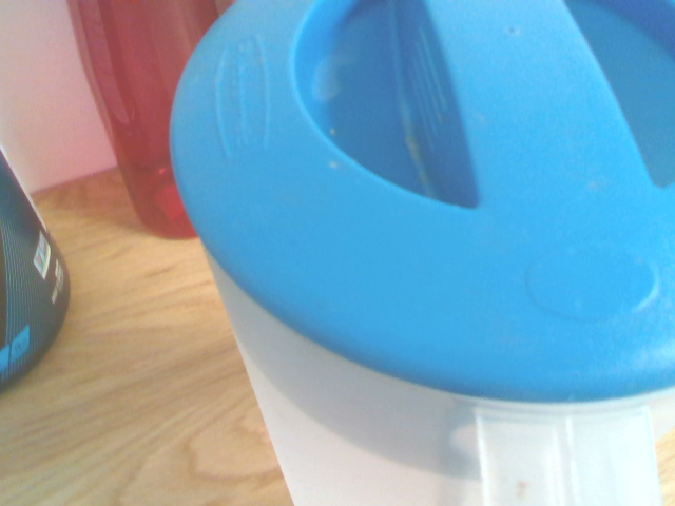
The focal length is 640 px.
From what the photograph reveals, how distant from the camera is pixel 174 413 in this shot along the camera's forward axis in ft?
1.15

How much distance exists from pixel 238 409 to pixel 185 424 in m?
0.03

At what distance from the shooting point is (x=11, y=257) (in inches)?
12.53

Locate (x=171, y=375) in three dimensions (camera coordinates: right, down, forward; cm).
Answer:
(-9.5, 7.3, 36.4)

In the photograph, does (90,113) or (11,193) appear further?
(90,113)

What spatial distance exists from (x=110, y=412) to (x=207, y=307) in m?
0.08

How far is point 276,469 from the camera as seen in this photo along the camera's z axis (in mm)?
332

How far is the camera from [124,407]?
35.2 centimetres

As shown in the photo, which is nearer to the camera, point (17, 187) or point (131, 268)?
point (17, 187)

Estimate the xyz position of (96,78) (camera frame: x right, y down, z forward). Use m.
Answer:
(-0.129, -0.090, 0.343)

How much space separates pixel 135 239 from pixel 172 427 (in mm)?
140

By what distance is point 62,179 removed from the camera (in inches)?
18.28

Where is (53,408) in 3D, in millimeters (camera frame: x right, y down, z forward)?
(-155, 88, 351)

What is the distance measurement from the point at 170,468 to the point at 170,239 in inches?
6.15

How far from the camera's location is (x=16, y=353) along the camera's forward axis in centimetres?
34.3

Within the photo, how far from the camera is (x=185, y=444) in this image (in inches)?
13.33

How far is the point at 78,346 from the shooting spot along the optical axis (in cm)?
37.6

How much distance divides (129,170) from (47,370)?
126mm

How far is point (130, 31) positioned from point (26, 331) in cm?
16.6

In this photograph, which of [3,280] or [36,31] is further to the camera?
[36,31]

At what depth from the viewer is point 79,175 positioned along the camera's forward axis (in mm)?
468
